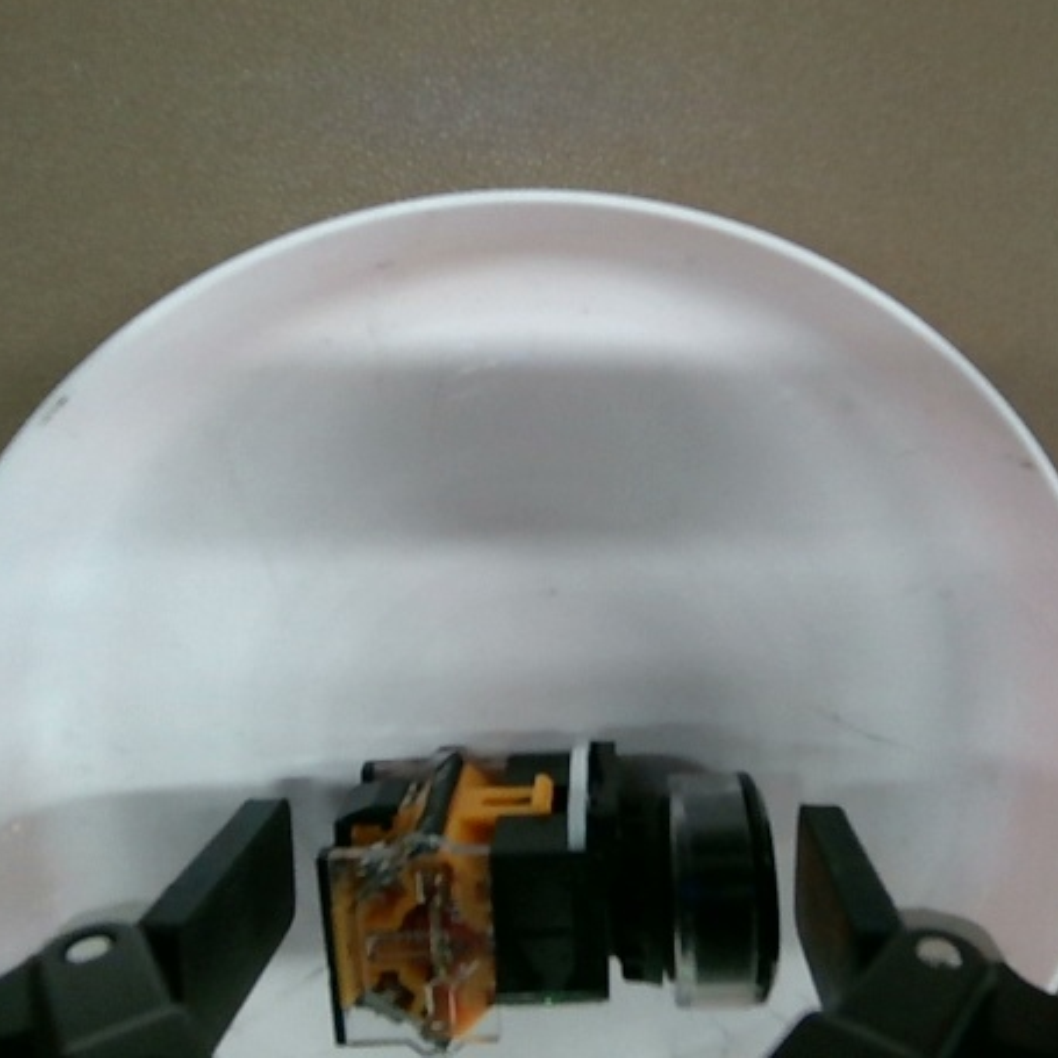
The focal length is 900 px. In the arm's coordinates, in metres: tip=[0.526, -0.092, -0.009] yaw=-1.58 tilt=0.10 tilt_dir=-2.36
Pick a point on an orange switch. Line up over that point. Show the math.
Orange switch: at (526, 884)
Where the gripper would land: (553, 831)
Offset right in the picture ≈ -0.004 m
Offset up in the picture ≈ 0.011 m, after correcting for the viewing angle (in raw pixels, the point is below the landing spot)
Picture right, in the arm's axes = (cos(yaw), sin(yaw)) = (cos(-1.58), sin(-1.58)) = (-0.009, -1.000)
Picture up, in the arm's axes = (-sin(yaw), cos(yaw)) = (1.000, -0.009)
Move = offset right × picture right + offset up × picture up = -0.004 × (-0.009, -1.000) + 0.011 × (1.000, -0.009) = (0.011, 0.004) m
Target = tip + move = (0.526, -0.092) + (0.011, 0.004) = (0.537, -0.088) m
Distance to move = √(0.011² + 0.004²) = 0.012 m
Already lined up (within 0.02 m)? 0.012 < 0.02, so yes
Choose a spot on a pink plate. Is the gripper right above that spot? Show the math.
Pink plate: at (512, 524)
Where the gripper would land: (553, 831)
Offset right in the picture ≈ -0.005 m
Offset up in the picture ≈ 0.059 m
Picture right, in the arm's axes = (cos(yaw), sin(yaw)) = (cos(-1.58), sin(-1.58)) = (-0.009, -1.000)
Picture up, in the arm's axes = (-sin(yaw), cos(yaw)) = (1.000, -0.009)
Move = offset right × picture right + offset up × picture up = -0.005 × (-0.009, -1.000) + 0.059 × (1.000, -0.009) = (0.059, 0.004) m
Target = tip + move = (0.526, -0.092) + (0.059, 0.004) = (0.585, -0.088) m
Distance to move = √(0.059² + 0.004²) = 0.059 m
Lined up (within 0.02 m)? 0.059 ≥ 0.02, so no
